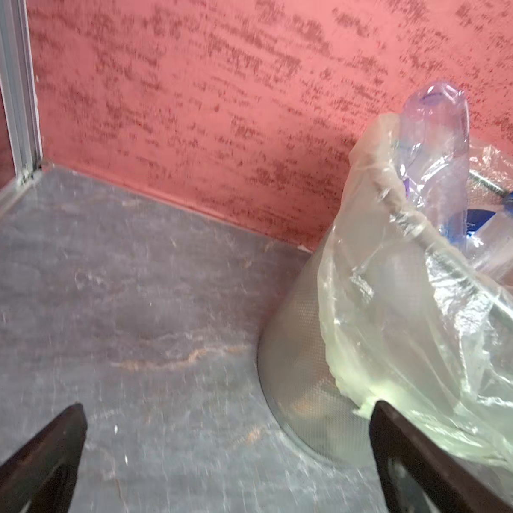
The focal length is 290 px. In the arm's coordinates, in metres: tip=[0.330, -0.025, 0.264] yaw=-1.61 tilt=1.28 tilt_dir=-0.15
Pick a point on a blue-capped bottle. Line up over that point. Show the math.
Blue-capped bottle: pixel (499, 244)
Where the gripper would land: below the image
Offset right in the image ≈ 0.337 m
Offset up in the image ≈ 0.206 m
Image right, in the arm's axes = (cos(yaw), sin(yaw)) = (cos(-1.61), sin(-1.61)) = (-0.039, -0.999)
Image up, in the arm's axes = (-sin(yaw), cos(yaw)) = (0.999, -0.039)
Move = offset right × image right + offset up × image up = 0.337 × (-0.039, -0.999) + 0.206 × (0.999, -0.039) = (0.193, -0.345) m
Target = tip + move = (0.330, -0.025) + (0.193, -0.345) = (0.523, -0.370) m
Length of the move = √(0.193² + (-0.345)²) = 0.395 m
Already lined up (within 0.02 m)? 0.395 ≥ 0.02, so no
